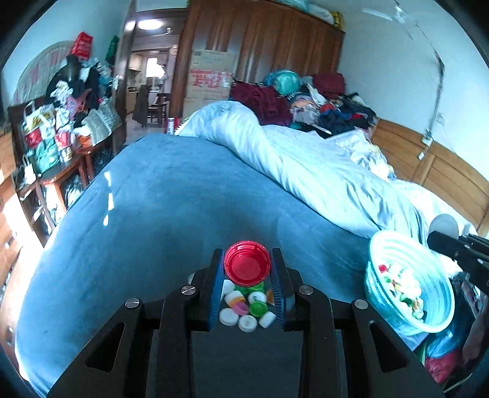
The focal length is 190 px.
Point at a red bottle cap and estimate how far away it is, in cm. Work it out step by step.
Location: (247, 260)
Endpoints: (247, 240), (247, 287)
Apparent size = 287 - 240 = 47 px
Real size ≈ 2.9 cm
Distance = focal length · real size / apparent size = 190 · 2.9 / 47 = 11.7 cm
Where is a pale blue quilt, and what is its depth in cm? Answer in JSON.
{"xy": [305, 165], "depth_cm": 82.5}
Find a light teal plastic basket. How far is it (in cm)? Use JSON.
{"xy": [383, 254], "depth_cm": 44.6}
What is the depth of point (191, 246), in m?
0.411
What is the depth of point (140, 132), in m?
2.896
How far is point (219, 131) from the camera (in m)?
1.011
